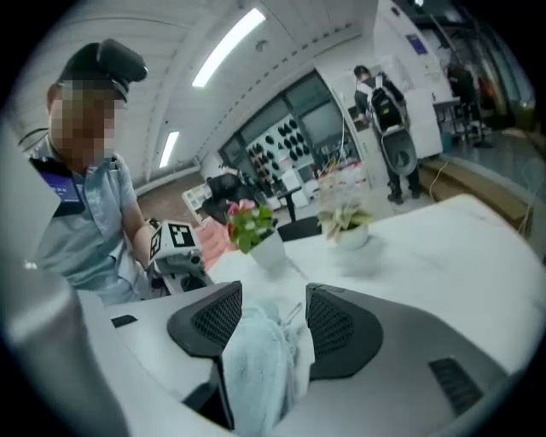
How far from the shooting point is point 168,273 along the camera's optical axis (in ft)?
0.561

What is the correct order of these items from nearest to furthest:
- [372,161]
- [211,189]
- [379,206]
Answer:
[211,189] < [379,206] < [372,161]

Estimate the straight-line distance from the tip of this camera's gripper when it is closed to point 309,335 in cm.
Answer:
9.7

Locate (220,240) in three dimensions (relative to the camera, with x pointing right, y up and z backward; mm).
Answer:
(-697, -256, -1614)

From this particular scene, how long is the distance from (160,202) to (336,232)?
4.587 meters

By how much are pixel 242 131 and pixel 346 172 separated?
297.8 cm

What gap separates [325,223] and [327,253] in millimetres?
63

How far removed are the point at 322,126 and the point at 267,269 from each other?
10.250 feet

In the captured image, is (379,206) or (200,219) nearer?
(379,206)

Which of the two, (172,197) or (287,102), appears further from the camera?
(172,197)

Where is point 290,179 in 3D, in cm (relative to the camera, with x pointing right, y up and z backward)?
(34.7, 84.7, -257.3)

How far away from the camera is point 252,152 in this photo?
3381 mm

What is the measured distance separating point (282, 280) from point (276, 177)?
136.59 inches

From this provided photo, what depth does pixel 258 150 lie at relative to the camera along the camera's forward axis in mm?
3282

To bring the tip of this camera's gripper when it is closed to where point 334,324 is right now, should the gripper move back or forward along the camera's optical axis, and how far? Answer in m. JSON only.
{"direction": "back", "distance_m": 0.045}

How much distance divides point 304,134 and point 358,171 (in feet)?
4.928

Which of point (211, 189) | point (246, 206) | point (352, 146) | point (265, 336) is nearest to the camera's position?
point (265, 336)

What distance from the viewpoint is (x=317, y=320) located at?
7.7cm

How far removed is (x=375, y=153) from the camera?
1.606 metres

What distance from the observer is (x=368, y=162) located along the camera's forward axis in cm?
174.2

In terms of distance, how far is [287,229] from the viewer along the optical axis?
1127mm

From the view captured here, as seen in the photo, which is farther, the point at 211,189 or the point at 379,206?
the point at 379,206

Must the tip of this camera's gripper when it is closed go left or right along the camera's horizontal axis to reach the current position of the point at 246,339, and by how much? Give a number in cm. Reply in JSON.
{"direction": "left", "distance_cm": 3.2}

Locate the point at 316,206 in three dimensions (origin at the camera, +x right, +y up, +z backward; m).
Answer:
(0.857, 0.290, -2.474)

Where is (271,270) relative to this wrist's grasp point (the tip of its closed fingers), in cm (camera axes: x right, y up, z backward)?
(0.3, -5.2, -15.3)

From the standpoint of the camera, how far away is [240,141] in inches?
131.63

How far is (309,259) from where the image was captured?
0.237 meters
